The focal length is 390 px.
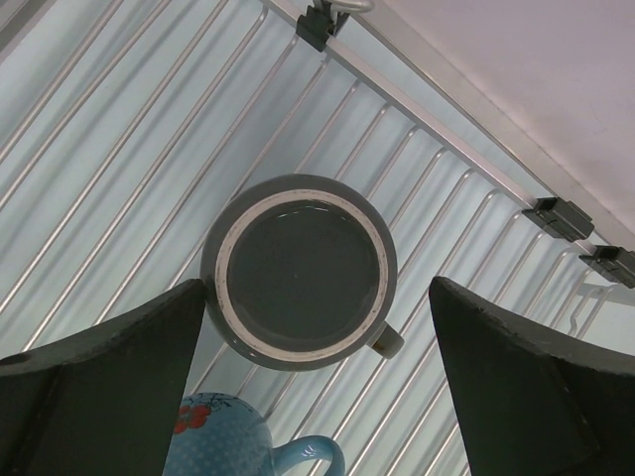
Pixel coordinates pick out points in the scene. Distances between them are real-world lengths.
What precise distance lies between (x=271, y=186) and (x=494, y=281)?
0.228 meters

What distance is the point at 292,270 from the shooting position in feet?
0.526

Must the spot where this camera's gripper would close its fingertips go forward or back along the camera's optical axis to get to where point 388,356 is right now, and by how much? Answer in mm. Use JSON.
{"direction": "forward", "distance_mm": 57}

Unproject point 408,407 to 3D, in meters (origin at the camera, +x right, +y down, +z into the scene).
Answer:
(0.069, 0.131, 0.304)

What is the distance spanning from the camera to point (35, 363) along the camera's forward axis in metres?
0.075

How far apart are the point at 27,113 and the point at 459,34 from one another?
12.18 inches

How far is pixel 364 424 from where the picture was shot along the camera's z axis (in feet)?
0.979

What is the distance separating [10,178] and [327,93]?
221mm

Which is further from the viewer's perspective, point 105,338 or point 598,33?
point 598,33

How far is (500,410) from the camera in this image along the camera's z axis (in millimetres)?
88

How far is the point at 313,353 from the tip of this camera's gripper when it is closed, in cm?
3.3

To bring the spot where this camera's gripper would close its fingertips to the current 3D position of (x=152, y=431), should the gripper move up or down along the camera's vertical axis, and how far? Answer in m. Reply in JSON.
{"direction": "down", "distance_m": 0.036}

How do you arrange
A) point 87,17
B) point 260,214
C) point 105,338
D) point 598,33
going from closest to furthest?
point 105,338, point 260,214, point 598,33, point 87,17

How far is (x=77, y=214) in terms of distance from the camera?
258 millimetres

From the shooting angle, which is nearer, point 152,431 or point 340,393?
point 152,431

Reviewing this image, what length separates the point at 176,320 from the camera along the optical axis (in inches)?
4.92

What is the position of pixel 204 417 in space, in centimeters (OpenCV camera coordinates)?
(-6.4, 9.8, 21.3)

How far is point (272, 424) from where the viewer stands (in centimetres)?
28.5

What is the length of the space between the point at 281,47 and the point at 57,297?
232mm

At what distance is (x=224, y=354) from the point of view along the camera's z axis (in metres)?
0.276

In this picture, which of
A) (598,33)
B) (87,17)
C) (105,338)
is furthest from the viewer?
(87,17)

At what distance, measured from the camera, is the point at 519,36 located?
259 millimetres

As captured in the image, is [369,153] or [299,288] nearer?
[299,288]

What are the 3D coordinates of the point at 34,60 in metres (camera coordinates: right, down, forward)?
(-0.188, -0.118, 0.251)

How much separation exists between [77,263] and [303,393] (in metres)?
0.182

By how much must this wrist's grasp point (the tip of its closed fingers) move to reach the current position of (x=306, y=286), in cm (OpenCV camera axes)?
(-0.4, 0.1, 1.2)

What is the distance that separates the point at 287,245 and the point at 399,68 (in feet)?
0.704
